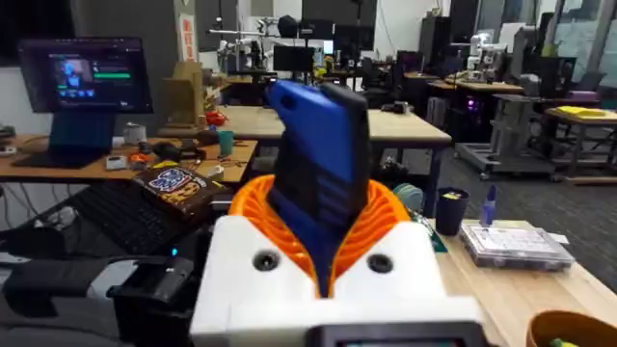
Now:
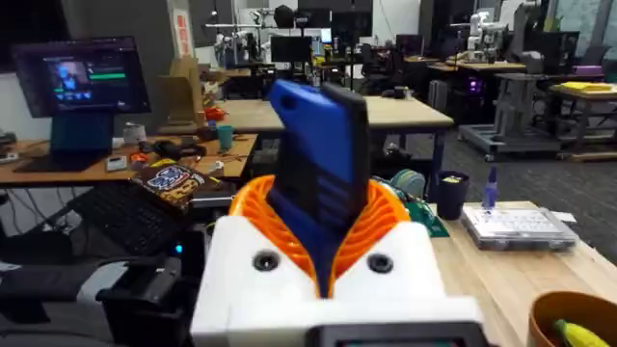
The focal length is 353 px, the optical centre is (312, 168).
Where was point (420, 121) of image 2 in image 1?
[418, 137]
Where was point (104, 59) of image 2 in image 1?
[110, 58]
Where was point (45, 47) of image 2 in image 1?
[52, 44]
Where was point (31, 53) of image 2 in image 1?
[37, 48]
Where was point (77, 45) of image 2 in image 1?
[84, 43]
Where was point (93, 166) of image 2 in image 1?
[91, 164]
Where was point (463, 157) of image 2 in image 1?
[458, 175]
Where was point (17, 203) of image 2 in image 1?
[11, 198]
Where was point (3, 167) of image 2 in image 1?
[1, 160]
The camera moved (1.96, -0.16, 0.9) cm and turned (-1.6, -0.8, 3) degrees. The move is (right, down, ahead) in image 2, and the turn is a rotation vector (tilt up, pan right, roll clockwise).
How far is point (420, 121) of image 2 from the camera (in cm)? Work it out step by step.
Same point in image 1: (418, 137)
Lens distortion: small
With the camera's turn undone = (418, 137) rotated by (1.6, 0.8, -3) degrees = (422, 121)
Shift in x = 422 - 420 = 2 px, too small to triangulate
Estimated depth: about 211.4 cm
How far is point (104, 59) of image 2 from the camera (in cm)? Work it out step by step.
Same point in image 1: (110, 58)
Lens distortion: small
With the camera's turn undone = (110, 58) rotated by (1.6, 0.8, -3) degrees = (109, 59)
Shift in x = 109 - 104 = 5 px, too small to triangulate
Estimated depth: about 161.5 cm
